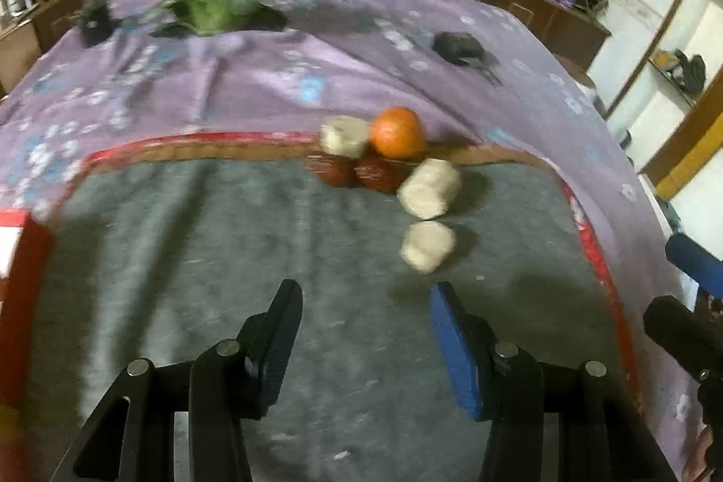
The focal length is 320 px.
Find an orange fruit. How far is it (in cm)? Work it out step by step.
Pixel: (395, 134)
Opposite edges: (370, 133), (423, 133)
Size in pixels = 423 - 370 = 53 px
True size ~ 3.3 cm
Distance = focal length * true size / size in pixels = 320 * 3.3 / 53 = 19.9 cm
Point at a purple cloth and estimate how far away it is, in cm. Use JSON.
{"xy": [159, 76], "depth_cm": 24.3}
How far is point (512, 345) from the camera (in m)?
0.076
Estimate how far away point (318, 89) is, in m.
0.236
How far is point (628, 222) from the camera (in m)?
0.228
